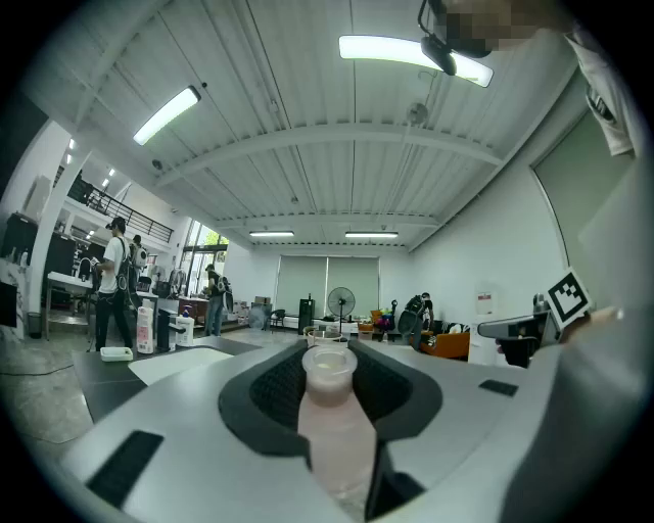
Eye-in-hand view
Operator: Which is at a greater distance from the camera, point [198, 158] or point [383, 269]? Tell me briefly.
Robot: Of point [198, 158] and point [383, 269], the more remote from the camera is point [383, 269].
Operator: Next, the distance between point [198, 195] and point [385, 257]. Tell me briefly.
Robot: The estimated distance from point [385, 257] to point [198, 195] is 5.57 metres.
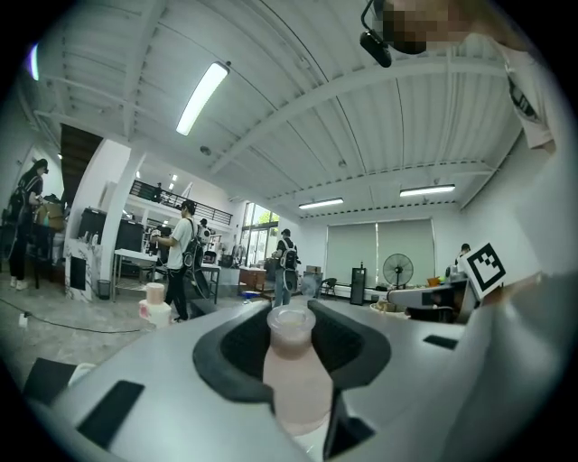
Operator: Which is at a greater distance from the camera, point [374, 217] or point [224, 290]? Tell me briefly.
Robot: Of point [374, 217] and point [224, 290], the more remote from the camera is point [374, 217].
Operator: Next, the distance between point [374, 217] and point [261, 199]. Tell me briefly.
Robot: The estimated distance from point [261, 199] to point [374, 217] is 3.84 metres.
